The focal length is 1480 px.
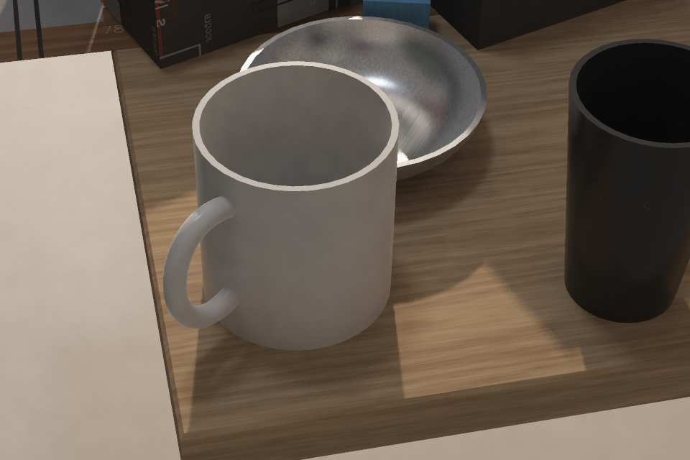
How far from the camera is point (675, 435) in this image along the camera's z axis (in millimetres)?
1418

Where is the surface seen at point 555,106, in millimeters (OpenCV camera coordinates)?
(112, -66, 788)

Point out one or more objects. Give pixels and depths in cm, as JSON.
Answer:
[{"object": "mug", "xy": [290, 236], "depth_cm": 60.9}]

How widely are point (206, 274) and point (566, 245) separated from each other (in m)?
0.163

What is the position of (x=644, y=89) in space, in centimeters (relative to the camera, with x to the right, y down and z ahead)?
(13.2, -6.2, 65.4)

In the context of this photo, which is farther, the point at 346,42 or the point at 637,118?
the point at 346,42

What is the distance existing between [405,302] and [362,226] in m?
0.072

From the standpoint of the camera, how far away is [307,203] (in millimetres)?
597

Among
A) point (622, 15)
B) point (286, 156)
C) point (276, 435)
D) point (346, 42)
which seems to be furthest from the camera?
point (622, 15)

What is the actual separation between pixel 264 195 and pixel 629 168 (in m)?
0.149

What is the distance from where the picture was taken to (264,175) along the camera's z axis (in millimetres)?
693

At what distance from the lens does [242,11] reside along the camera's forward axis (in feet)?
2.667

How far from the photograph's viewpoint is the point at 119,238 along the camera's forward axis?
5.275ft

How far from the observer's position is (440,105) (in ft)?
2.533

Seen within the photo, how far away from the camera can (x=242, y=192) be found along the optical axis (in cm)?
60.0

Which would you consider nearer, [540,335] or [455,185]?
[540,335]

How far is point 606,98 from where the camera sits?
65.3 cm

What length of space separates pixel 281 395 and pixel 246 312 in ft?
0.131
